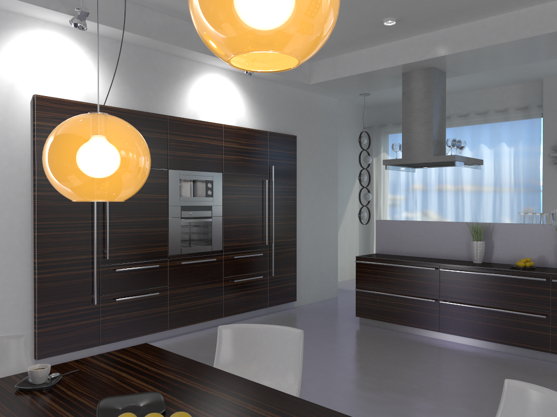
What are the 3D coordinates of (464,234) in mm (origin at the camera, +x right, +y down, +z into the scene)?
(2161, 307, 5611)

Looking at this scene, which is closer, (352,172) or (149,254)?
(149,254)

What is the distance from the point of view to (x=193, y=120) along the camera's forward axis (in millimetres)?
5606

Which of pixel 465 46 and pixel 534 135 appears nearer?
pixel 465 46

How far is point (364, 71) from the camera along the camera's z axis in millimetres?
6188

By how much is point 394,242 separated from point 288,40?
17.8 ft

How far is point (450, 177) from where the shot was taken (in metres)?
8.72

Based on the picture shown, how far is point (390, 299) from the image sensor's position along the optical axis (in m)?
5.74

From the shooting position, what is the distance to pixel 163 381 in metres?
1.99

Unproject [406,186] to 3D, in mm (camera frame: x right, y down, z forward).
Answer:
(2468, -424, 9294)

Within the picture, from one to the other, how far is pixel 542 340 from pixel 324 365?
2.12m

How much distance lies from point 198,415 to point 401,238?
15.9 feet

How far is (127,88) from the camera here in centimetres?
506

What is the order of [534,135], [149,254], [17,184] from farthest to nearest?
[534,135], [149,254], [17,184]

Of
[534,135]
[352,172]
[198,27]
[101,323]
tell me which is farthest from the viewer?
[352,172]

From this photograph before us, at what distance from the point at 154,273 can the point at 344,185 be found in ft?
16.7

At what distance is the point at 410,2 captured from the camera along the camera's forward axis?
4758 mm

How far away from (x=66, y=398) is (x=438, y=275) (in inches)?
171

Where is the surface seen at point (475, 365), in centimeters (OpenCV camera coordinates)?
(184, 147, 451)

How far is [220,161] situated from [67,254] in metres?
2.12

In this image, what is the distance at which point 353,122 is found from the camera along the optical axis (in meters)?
9.66

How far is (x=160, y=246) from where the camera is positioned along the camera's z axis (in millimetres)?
5292
